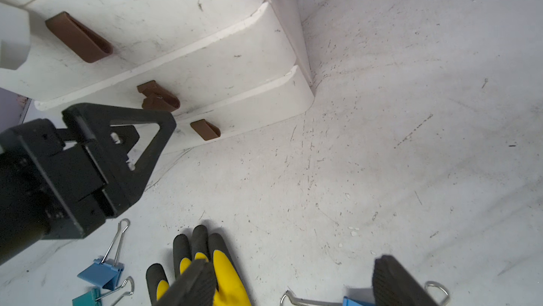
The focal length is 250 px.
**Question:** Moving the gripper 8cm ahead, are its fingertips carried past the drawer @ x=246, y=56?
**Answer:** No

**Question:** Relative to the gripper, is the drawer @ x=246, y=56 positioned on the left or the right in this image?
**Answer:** Left

